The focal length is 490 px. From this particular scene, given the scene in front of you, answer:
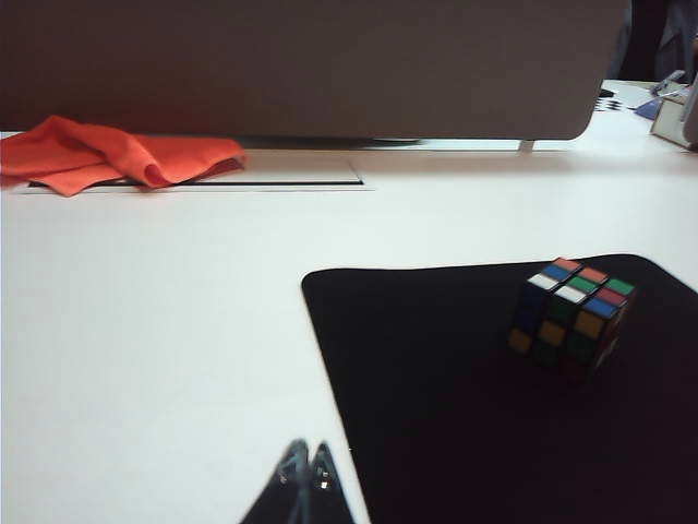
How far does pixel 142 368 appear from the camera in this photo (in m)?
0.318

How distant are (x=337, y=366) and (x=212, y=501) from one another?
0.380 ft

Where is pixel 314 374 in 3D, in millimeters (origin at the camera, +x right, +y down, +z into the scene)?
(-29, 74, 327)

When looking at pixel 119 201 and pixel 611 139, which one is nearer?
pixel 119 201

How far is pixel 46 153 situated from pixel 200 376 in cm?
42.2

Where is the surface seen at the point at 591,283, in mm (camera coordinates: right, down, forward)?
(161, 14, 343)

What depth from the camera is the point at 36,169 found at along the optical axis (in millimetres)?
546

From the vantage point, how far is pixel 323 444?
11.02 inches

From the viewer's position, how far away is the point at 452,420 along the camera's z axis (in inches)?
11.84

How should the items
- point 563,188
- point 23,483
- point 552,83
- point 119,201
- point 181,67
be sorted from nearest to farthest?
point 23,483 → point 119,201 → point 181,67 → point 563,188 → point 552,83

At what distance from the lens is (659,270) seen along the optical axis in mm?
496

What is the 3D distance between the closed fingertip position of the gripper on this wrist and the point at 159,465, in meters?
0.202

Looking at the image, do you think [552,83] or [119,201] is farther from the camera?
[552,83]

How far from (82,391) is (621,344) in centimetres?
37.7

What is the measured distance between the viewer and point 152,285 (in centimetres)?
39.7

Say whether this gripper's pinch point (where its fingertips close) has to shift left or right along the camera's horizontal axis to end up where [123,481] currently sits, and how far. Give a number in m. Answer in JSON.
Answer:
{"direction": "left", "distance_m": 0.109}

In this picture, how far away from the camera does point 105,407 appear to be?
289mm

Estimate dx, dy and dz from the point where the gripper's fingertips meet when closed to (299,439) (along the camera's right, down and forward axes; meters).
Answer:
(-0.024, 0.062, 0.187)

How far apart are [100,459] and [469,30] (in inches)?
25.92

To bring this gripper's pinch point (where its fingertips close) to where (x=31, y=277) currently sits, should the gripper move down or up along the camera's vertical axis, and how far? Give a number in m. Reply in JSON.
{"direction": "up", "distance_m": 0.027}

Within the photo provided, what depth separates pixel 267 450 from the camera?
274mm

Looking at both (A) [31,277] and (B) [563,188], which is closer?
(A) [31,277]

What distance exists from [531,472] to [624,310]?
132 millimetres

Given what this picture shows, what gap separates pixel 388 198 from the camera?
600mm

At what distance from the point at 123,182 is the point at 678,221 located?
26.40 inches

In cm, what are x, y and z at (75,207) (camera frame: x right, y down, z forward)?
(-28.4, -5.6, 50.0)

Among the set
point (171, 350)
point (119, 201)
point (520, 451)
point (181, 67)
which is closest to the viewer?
point (520, 451)
